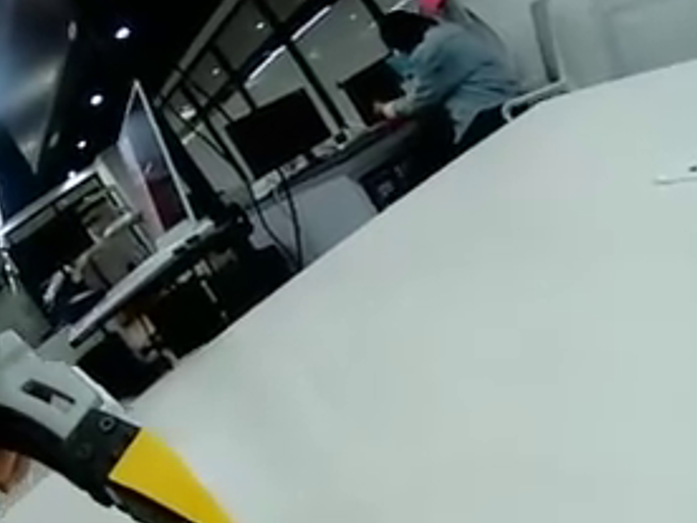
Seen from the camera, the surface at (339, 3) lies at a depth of 3.57 meters.
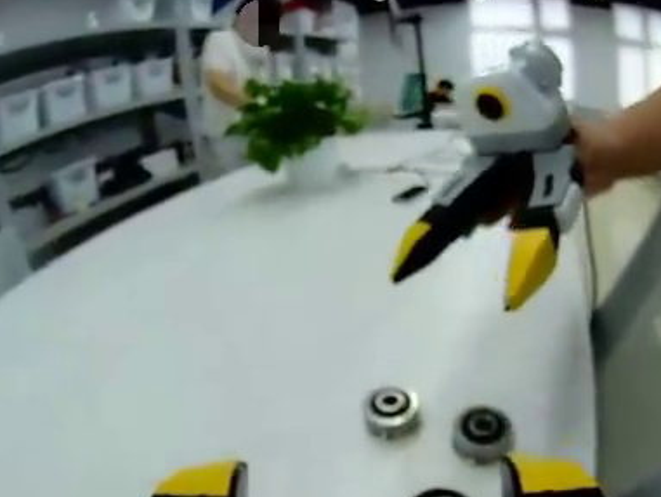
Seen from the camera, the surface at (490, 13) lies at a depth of 3.89 meters.
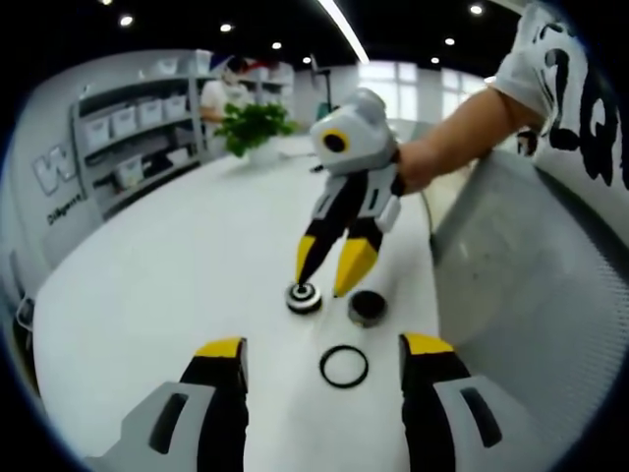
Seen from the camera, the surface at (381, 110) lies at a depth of 0.17 meters.
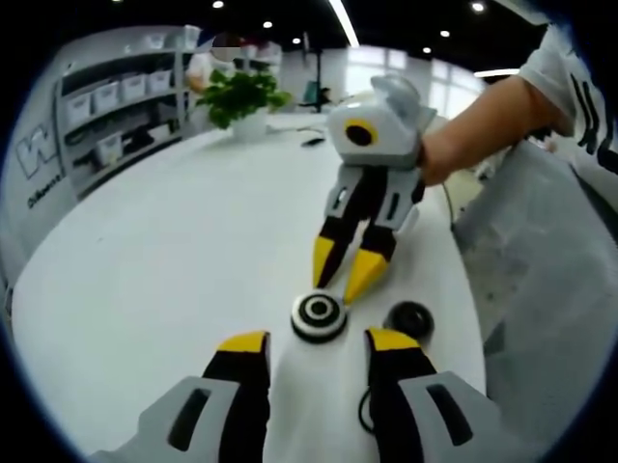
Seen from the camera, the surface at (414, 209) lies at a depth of 0.15 meters.
